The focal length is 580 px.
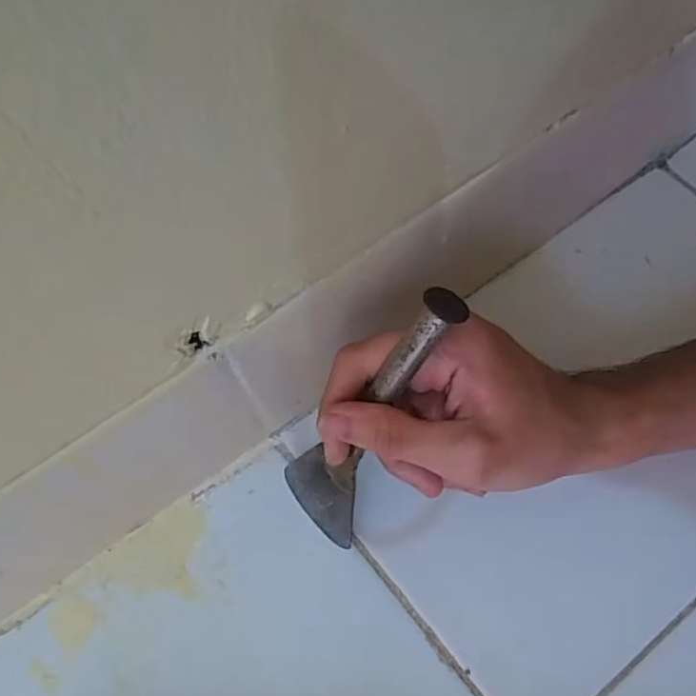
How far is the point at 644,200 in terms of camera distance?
1.219ft

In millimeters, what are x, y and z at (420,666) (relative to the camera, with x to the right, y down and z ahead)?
(34, 152, 261)

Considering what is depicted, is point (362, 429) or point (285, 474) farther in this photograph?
point (285, 474)

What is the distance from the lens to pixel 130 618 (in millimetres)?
281

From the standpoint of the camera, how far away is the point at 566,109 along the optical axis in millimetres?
264

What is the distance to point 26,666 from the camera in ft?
0.90

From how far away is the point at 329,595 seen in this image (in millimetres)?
277

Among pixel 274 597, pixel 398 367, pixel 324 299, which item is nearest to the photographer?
pixel 398 367

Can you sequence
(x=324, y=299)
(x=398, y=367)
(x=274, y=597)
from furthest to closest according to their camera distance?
(x=274, y=597), (x=324, y=299), (x=398, y=367)

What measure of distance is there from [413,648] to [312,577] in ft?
0.20

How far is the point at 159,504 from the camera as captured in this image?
30.4 cm

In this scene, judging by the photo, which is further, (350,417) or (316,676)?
(316,676)

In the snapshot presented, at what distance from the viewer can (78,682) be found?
26.9cm

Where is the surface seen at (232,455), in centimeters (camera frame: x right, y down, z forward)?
(-6.2, 5.9, 31.3)

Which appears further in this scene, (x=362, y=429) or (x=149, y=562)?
(x=149, y=562)

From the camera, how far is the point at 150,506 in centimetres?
30.4

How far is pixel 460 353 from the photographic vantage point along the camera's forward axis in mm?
227

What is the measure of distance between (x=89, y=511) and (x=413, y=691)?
0.19 meters

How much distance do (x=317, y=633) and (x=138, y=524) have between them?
0.359 ft

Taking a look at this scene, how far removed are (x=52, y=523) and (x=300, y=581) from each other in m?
0.13

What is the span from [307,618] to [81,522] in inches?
5.04

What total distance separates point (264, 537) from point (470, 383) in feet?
0.46

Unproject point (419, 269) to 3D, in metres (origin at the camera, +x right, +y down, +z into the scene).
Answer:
(0.035, -0.036, 0.287)
